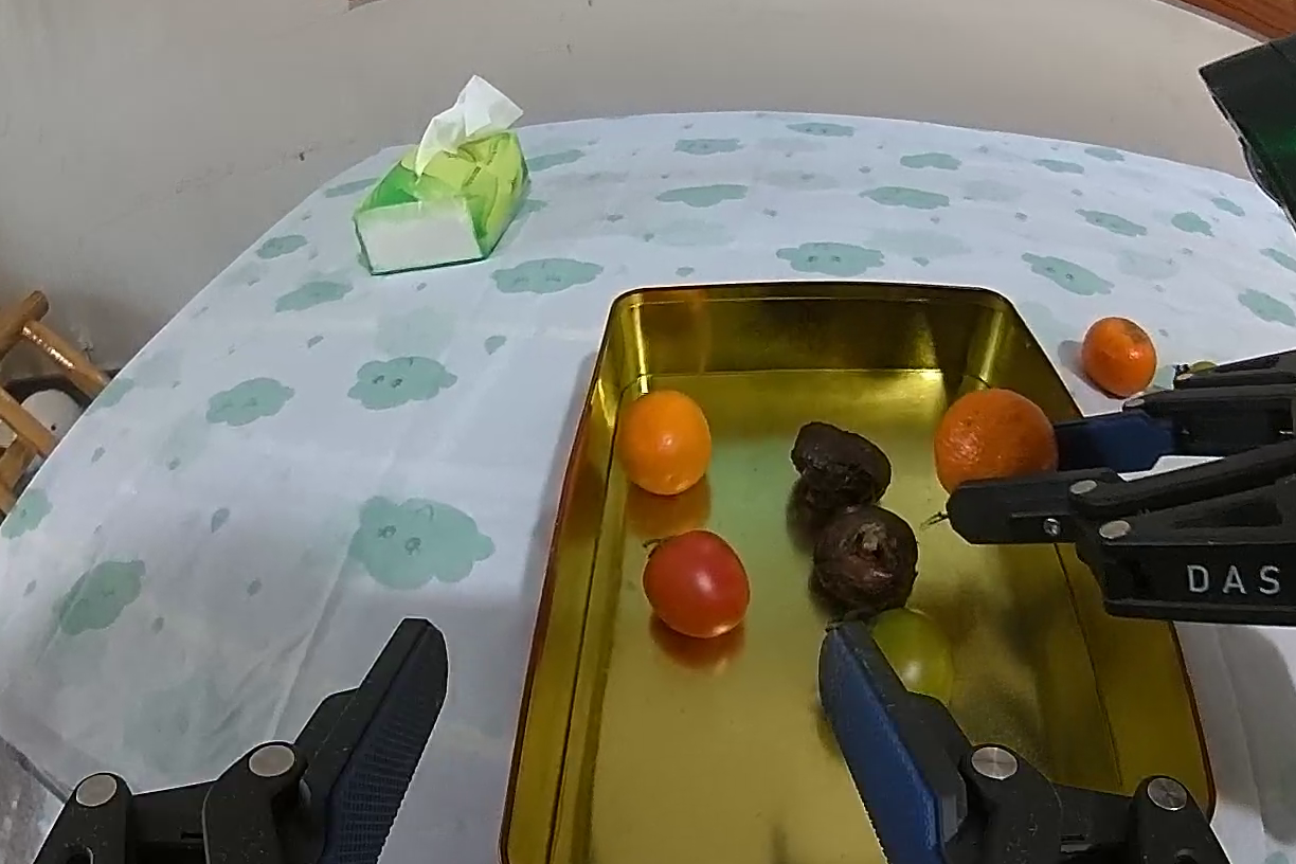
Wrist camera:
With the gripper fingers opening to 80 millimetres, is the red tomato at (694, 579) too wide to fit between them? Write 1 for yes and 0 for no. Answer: 0
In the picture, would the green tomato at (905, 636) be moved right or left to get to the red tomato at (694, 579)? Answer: left
